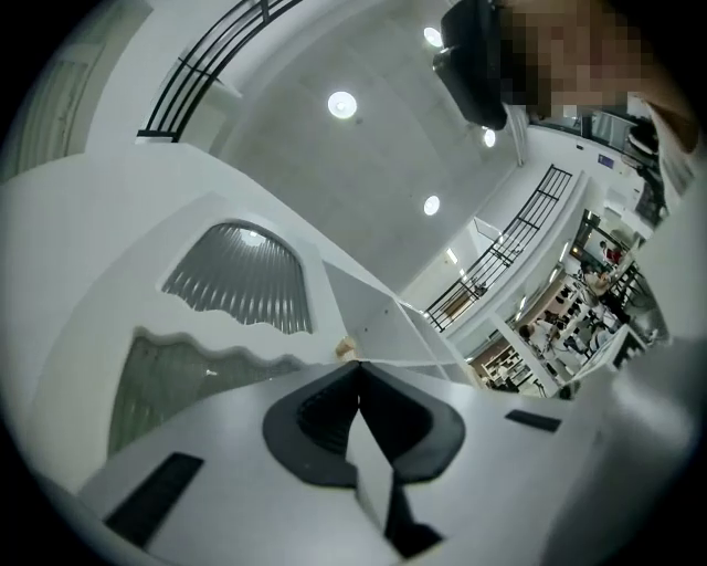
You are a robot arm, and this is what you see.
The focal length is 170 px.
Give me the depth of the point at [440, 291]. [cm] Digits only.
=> 653.3
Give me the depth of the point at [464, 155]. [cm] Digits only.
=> 386.1
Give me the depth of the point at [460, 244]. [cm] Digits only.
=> 549.2
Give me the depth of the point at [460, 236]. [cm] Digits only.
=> 528.1
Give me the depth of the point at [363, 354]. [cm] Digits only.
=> 67.8
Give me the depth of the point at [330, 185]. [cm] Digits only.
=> 394.3
